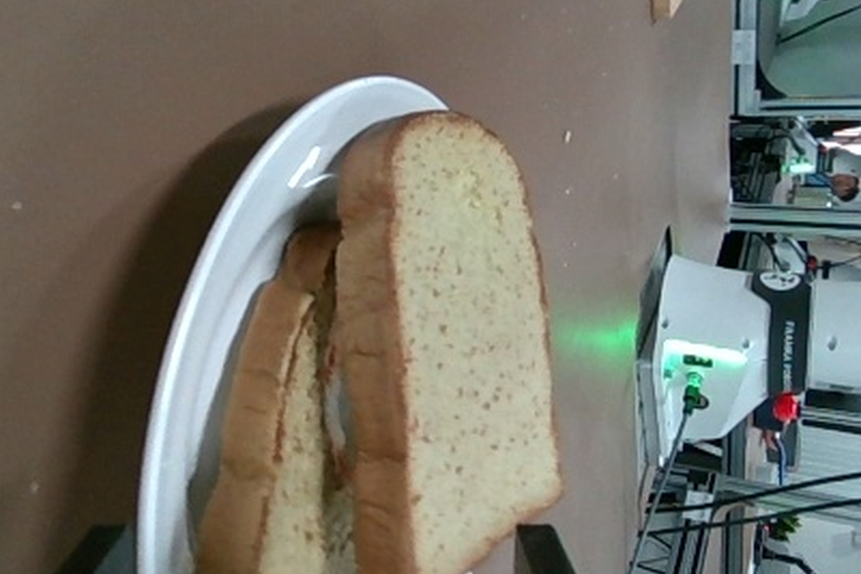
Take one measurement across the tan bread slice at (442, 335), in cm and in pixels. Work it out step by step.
Actual size: about 13.8 cm
Edges: (422, 116), (464, 569)
Size in pixels = sqrt((464 - 422)^2 + (569 - 116)^2) = 455 px
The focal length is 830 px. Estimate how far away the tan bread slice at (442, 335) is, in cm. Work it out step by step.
Distance from the camera = focal length * actual size / size in pixels = 830 * 13.8 / 455 = 25.2 cm
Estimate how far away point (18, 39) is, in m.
0.180
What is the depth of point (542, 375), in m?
0.310
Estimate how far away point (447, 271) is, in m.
0.258
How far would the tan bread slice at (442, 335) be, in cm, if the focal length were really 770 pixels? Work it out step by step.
Distance from the camera = focal length * actual size / size in pixels = 770 * 13.8 / 455 = 23.4 cm
